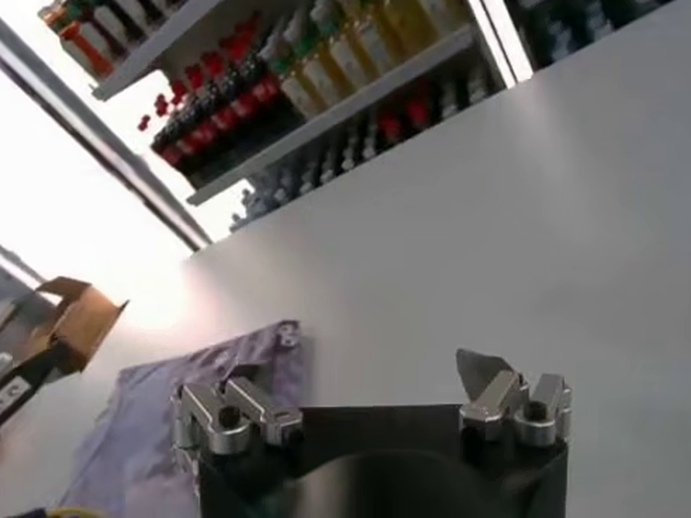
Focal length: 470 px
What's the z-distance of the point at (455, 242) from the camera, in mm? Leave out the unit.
385
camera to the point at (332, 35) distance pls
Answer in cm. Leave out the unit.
102
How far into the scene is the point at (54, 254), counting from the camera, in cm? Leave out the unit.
265
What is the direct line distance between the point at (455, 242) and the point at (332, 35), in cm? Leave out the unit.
80
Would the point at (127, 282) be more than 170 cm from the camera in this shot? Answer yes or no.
Yes.
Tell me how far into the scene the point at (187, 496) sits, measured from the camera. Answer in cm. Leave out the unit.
37
